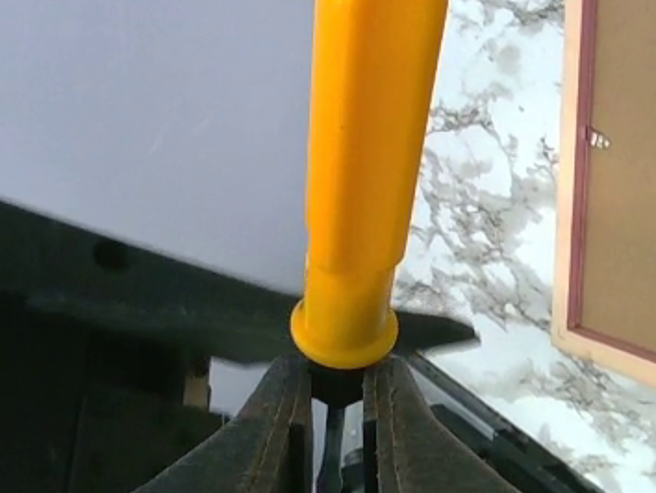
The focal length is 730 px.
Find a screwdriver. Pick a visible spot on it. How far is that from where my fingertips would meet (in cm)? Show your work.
Where the fingertips would meet: pixel (345, 371), depth ≈ 14.9 cm
Screwdriver: pixel (380, 6), depth ≈ 8.5 cm
Ahead = object depth − fingertip depth = 8.5 − 14.9 = -6.4 cm
Right of the fingertips ≈ 0.7 cm
Down from the fingertips ≈ -5.1 cm
Distance = √(ahead² + right² + down²) = √((-6.4)² + 0.7² + (-5.1)²) = 8.2 cm
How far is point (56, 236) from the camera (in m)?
0.159
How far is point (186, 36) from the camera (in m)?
0.672
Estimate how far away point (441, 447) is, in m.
0.092
